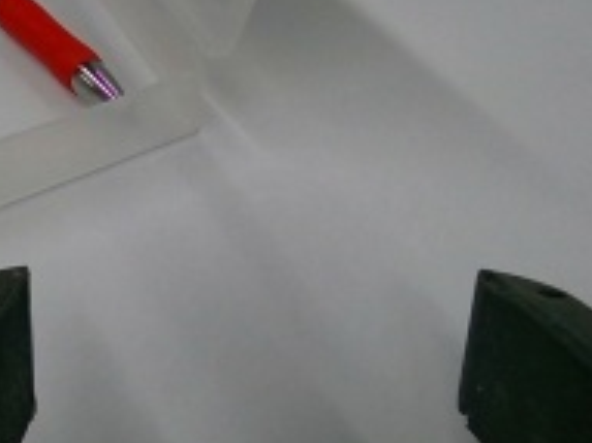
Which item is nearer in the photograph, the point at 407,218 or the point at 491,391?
the point at 491,391

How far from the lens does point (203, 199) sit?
151 mm

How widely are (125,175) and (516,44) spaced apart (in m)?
0.111

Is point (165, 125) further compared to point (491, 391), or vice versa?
point (165, 125)

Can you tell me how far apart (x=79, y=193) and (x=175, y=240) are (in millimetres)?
26

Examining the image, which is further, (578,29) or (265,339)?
(578,29)

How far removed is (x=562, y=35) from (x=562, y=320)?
0.137m

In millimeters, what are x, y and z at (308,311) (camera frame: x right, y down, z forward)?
(2, 18, 137)

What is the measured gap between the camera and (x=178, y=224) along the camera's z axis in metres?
0.146

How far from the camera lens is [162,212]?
0.148 m

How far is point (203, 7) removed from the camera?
15.8 cm

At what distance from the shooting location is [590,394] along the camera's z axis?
0.075 meters

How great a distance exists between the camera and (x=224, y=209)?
150 millimetres

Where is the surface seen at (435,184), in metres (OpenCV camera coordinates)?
(0.030, -0.008, 0.160)

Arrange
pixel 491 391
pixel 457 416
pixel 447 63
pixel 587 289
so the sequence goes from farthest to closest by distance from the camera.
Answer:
1. pixel 447 63
2. pixel 587 289
3. pixel 457 416
4. pixel 491 391

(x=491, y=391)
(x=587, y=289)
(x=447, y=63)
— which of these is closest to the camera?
(x=491, y=391)

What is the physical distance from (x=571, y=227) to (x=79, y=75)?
0.383 feet

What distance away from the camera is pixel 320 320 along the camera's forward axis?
136 millimetres

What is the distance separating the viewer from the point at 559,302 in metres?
0.088

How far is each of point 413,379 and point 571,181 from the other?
0.215ft

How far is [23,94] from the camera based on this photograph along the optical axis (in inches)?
6.56

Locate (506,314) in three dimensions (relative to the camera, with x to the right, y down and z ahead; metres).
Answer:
(0.026, 0.012, 0.089)

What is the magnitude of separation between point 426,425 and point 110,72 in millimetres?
107
